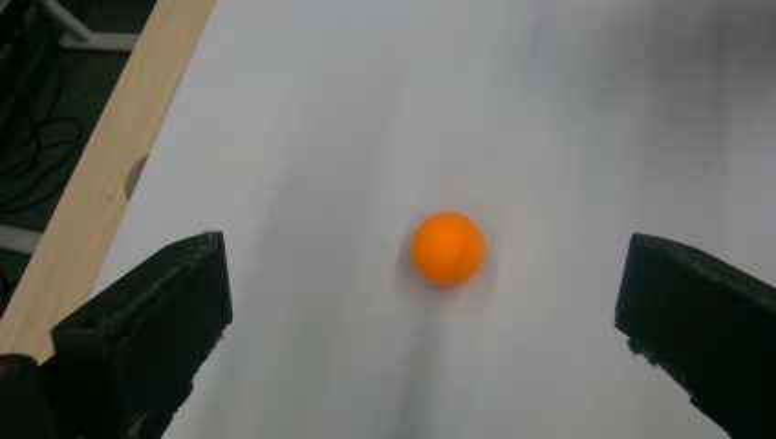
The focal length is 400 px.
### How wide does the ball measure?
0.040 meters

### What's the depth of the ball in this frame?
0.203 meters

